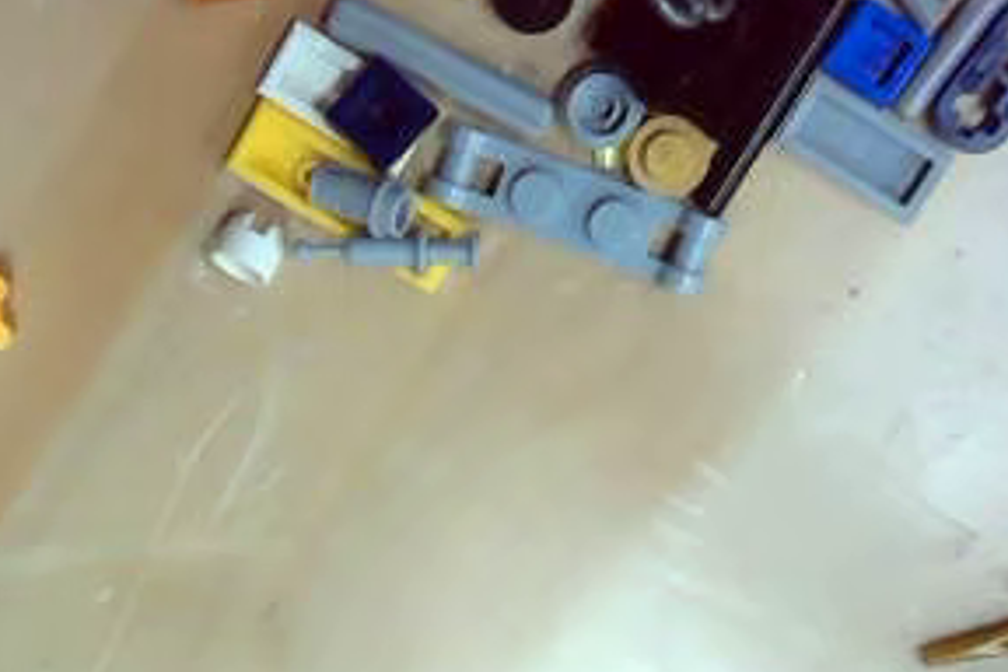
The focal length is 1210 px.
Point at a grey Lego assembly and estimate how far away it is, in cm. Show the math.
Position in the image: (362, 26)
Edge pixels: (330, 9), (554, 124)
Size in pixels = √((554 − 330)² + (124 − 9)²) = 252 px
Physical size ≈ 2.6 cm
Depth = focal length × physical size / size in pixels = 1210 × 2.6 / 252 = 12.5 cm
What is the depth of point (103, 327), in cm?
13.9
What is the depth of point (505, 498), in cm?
13.9
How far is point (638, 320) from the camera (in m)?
0.132
